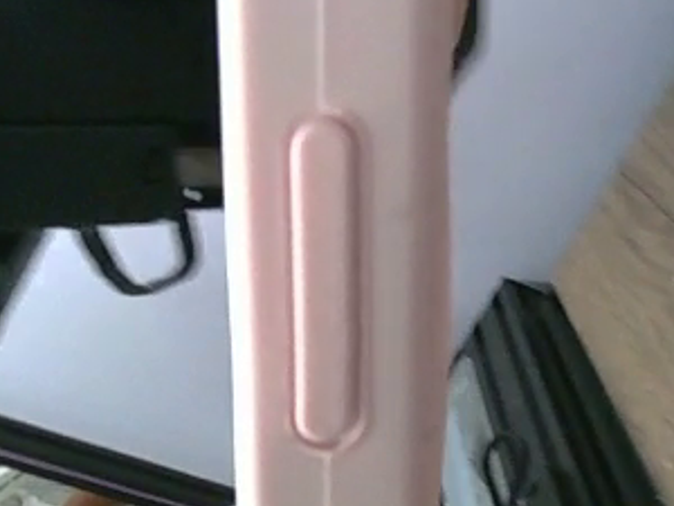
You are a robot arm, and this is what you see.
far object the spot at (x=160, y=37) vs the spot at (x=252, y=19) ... The spot at (x=160, y=37).
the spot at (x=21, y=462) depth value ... 0.715 m.
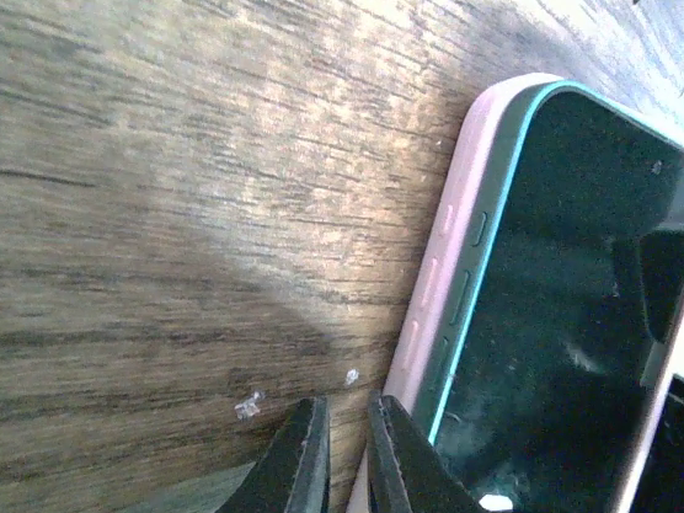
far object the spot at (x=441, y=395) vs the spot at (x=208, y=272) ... The spot at (x=441, y=395).
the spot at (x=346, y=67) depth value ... 0.080 m.
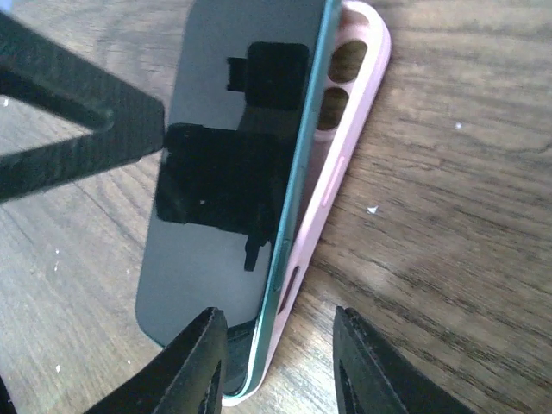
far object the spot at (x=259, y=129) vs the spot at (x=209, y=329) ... The spot at (x=259, y=129).
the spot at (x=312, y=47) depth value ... 0.102 m.
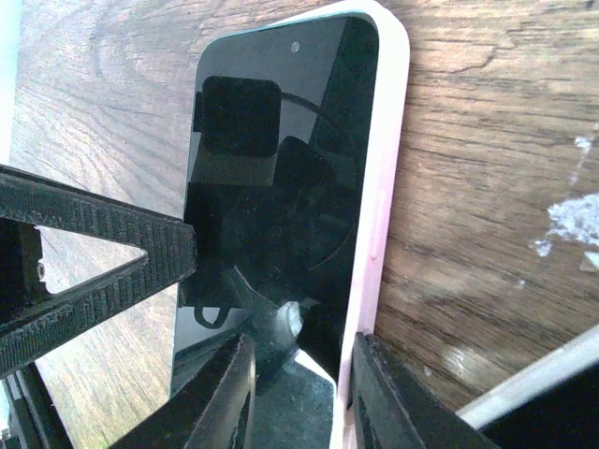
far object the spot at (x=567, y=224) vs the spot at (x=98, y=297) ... The spot at (x=98, y=297).
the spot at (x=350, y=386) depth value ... 0.094 m.
